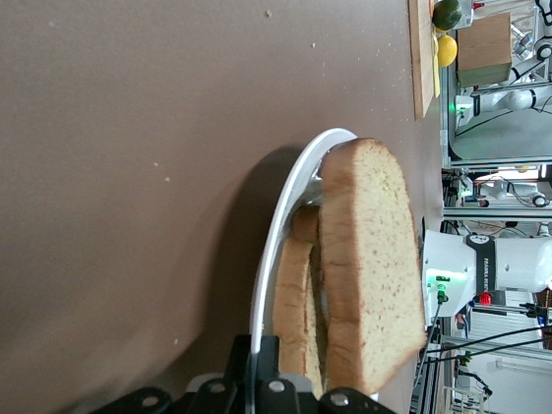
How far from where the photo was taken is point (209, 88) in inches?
6.76

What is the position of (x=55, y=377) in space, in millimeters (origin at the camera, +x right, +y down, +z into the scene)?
(-63, 48, 107)

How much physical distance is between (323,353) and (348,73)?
0.872 ft

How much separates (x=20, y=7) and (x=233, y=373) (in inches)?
4.89

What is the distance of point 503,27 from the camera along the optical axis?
2576 mm

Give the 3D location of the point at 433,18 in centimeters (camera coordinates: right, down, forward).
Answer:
(38.0, -45.6, 91.7)

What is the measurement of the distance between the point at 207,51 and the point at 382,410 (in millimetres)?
155

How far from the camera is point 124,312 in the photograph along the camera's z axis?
128 millimetres

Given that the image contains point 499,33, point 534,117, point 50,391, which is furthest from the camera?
point 499,33

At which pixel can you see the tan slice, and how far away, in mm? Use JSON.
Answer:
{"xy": [291, 299], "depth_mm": 187}

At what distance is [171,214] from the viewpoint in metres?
0.149

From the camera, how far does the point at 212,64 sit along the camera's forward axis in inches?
6.83

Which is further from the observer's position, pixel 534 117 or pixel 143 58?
pixel 534 117

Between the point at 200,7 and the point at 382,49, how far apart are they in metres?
0.390

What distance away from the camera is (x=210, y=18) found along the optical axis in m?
0.173

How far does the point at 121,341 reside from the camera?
127 millimetres

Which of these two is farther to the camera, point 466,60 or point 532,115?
point 466,60

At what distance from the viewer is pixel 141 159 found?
136 millimetres
